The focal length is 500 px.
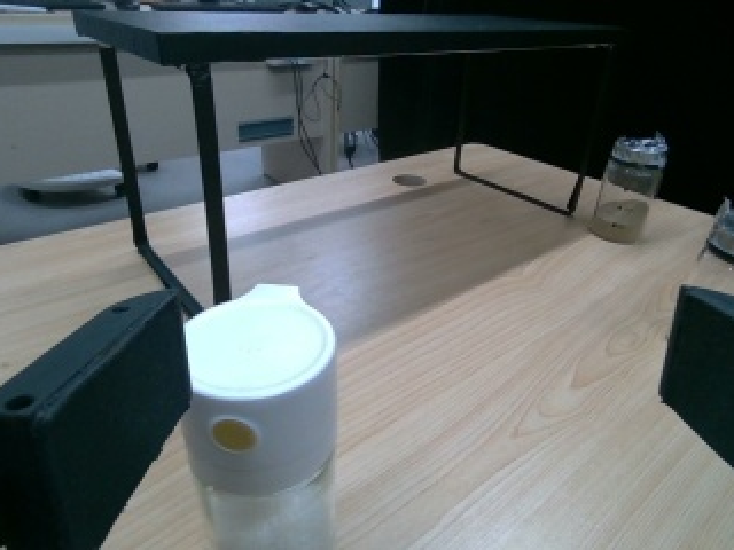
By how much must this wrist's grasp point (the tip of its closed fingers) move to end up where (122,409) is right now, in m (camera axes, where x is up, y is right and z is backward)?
(-0.012, -0.046, 0.041)

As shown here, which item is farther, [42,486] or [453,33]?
[453,33]

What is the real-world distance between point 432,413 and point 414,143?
1.516m

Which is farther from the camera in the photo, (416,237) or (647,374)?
(416,237)

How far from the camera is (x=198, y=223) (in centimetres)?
63.7

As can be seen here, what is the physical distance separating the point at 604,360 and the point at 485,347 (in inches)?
4.04

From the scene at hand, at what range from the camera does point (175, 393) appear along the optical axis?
8.9cm

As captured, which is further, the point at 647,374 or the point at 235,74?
the point at 235,74

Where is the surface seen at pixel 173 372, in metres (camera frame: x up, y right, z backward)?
(-0.017, -0.034, -0.089)

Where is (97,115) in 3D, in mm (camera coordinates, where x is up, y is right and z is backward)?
(478, -807, -1493)

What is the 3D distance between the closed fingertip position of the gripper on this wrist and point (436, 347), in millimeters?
333

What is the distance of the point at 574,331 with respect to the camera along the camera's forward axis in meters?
0.466

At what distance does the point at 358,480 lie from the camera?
316 mm

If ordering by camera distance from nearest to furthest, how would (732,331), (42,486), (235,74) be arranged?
1. (42,486)
2. (732,331)
3. (235,74)

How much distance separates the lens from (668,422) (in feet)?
1.208

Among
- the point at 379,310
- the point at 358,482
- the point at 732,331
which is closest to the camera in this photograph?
the point at 732,331

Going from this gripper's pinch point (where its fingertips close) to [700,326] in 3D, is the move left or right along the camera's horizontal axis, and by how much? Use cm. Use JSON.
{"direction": "right", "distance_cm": 4.6}

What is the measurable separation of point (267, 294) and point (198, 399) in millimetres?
63

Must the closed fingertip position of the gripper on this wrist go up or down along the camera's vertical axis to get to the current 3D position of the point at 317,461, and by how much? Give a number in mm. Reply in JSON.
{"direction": "down", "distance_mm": 69}

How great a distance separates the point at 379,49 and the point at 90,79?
1.396m

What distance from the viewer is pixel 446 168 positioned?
866mm

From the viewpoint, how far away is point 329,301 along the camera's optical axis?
49.4cm

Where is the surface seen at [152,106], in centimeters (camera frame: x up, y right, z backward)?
(53.0, -67.3, -156.6)

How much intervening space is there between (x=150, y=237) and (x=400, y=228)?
0.307 metres

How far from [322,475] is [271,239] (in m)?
0.425

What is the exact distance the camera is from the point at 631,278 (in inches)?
21.87

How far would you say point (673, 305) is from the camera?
511 mm
